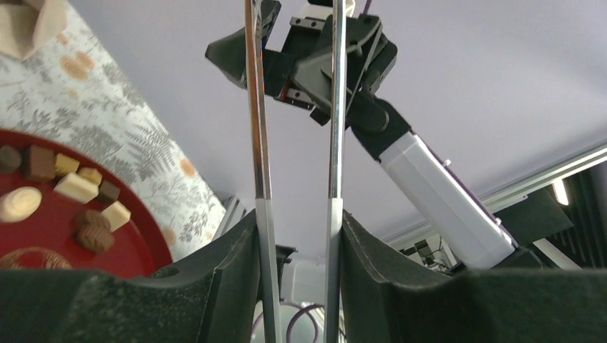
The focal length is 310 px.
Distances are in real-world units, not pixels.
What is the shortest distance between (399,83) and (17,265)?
630 millimetres

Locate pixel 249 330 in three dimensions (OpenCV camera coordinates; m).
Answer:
(-0.019, 0.052, 0.102)

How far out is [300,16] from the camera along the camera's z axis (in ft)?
1.115

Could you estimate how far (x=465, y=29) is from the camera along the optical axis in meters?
0.587

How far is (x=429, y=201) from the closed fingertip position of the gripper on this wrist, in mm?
268

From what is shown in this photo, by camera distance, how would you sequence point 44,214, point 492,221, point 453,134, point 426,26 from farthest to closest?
point 453,134 > point 426,26 > point 492,221 > point 44,214

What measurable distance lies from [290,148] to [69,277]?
2.171 ft

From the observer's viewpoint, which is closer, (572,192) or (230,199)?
(230,199)

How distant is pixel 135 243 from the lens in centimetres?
39.4

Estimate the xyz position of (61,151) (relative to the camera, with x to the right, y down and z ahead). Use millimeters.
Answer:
(-273, -26, 340)

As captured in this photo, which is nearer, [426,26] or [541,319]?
[541,319]

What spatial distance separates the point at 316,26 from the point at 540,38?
21.00 inches

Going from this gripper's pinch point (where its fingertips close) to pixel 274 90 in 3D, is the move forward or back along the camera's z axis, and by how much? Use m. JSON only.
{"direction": "forward", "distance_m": 0.182}

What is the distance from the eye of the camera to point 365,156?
69.7cm

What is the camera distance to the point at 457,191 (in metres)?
0.361

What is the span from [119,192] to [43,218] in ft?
0.293

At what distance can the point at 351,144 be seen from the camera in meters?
0.686

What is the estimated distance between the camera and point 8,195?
28.0 centimetres

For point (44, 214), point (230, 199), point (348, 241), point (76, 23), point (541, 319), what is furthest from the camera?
point (230, 199)

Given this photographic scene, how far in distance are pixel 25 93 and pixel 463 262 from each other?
555mm

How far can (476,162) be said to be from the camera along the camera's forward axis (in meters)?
0.699

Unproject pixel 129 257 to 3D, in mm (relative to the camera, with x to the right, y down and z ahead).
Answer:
(-217, 102, 377)

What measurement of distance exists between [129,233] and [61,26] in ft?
0.932

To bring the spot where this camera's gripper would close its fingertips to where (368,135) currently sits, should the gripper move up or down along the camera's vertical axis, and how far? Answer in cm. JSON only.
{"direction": "up", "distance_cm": 6.7}

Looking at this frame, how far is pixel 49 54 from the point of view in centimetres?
41.8

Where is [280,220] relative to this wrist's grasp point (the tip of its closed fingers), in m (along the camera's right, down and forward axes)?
(-0.058, 0.094, 0.610)

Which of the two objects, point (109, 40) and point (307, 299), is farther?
point (109, 40)
